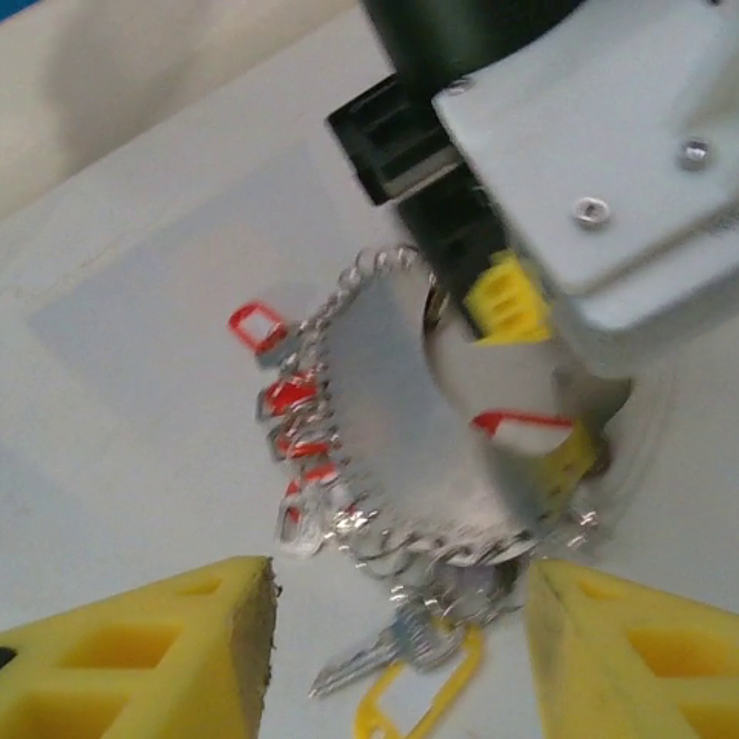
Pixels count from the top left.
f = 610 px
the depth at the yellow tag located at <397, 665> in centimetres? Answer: 18.9
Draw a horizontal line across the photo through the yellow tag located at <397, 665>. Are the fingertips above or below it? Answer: above
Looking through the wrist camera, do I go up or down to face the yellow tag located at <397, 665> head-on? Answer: down
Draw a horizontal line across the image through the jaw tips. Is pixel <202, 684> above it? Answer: no
